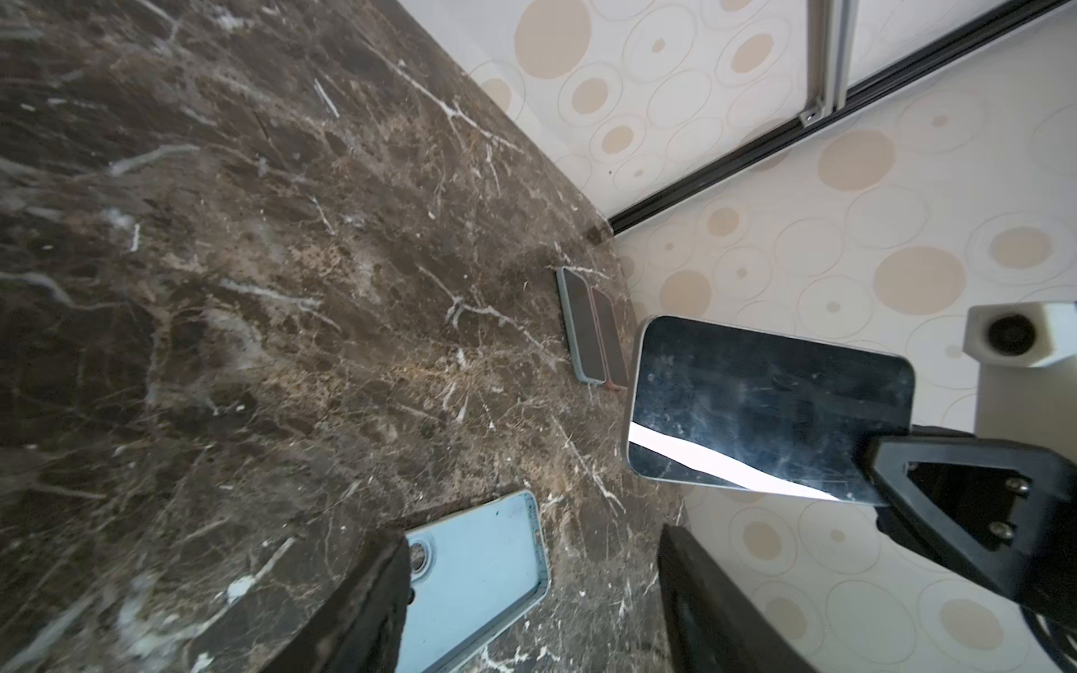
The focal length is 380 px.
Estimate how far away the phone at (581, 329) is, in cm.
49.1
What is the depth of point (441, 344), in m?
0.293
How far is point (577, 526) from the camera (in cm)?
37.1
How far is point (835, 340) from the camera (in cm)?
63.8
